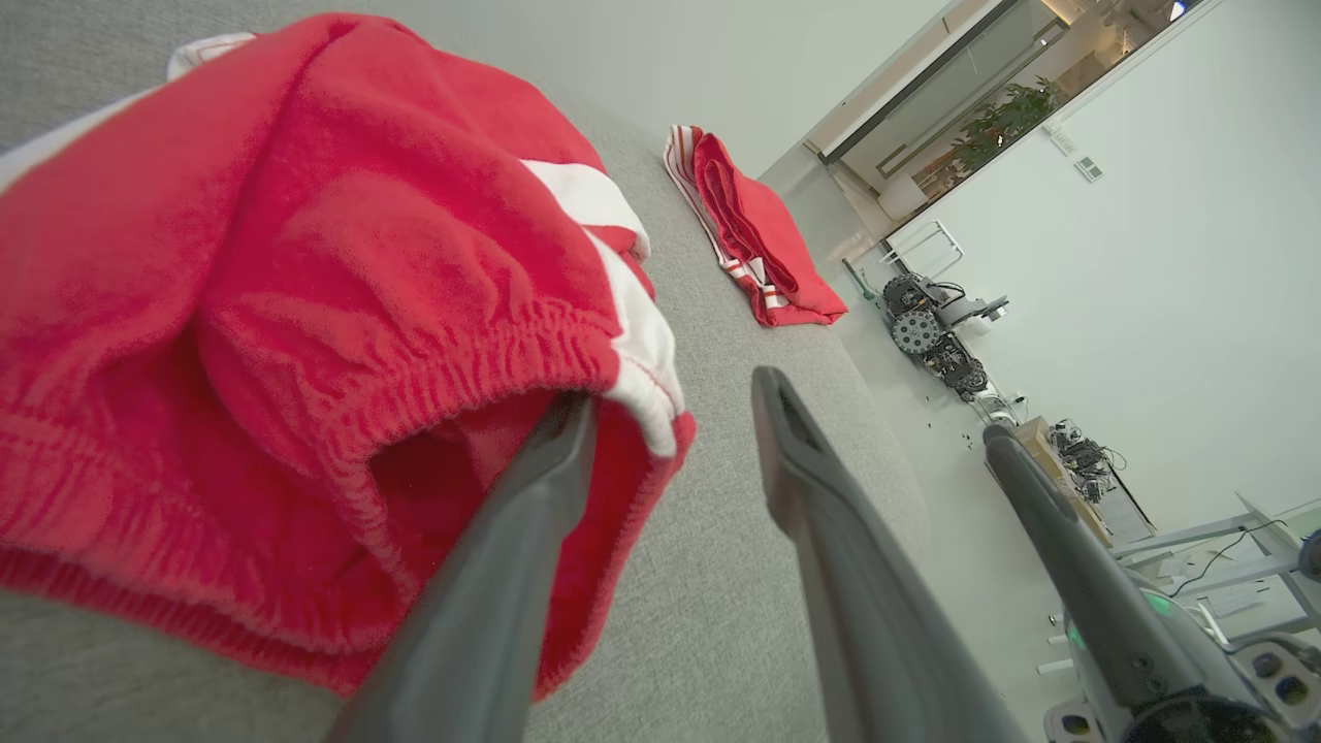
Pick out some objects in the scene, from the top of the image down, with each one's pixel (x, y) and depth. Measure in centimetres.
- green potted plant: [996, 124]; 353.4 cm
- folded red garment: [754, 237]; 40.7 cm
- black wheeled machine: [923, 313]; 238.9 cm

